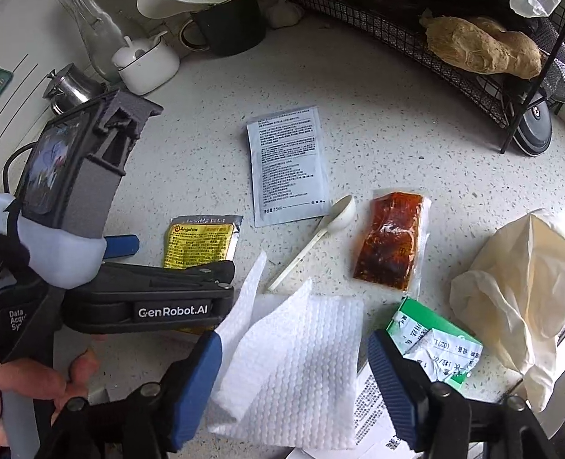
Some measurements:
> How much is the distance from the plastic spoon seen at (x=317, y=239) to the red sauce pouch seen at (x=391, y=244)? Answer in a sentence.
distance from the plastic spoon seen at (x=317, y=239) to the red sauce pouch seen at (x=391, y=244) is roughly 5.1 centimeters
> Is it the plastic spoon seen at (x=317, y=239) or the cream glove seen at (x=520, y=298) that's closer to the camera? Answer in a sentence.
Weighing the plastic spoon seen at (x=317, y=239) against the cream glove seen at (x=520, y=298) for camera distance, the nearer is the cream glove.
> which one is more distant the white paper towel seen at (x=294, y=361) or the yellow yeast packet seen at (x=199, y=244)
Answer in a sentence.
Between the white paper towel seen at (x=294, y=361) and the yellow yeast packet seen at (x=199, y=244), the object deeper in the scene is the yellow yeast packet.
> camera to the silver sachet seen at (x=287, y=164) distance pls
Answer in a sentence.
The scene depth at the silver sachet seen at (x=287, y=164) is 21.4 centimeters.
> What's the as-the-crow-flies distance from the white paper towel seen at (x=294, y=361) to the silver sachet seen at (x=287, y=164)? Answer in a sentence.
The real-world distance between the white paper towel seen at (x=294, y=361) and the silver sachet seen at (x=287, y=164) is approximately 14.5 centimeters.
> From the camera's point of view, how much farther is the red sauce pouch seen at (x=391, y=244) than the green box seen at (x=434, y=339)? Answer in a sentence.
Seen from the camera, the red sauce pouch seen at (x=391, y=244) lies further off than the green box seen at (x=434, y=339) by about 4.3 centimeters.
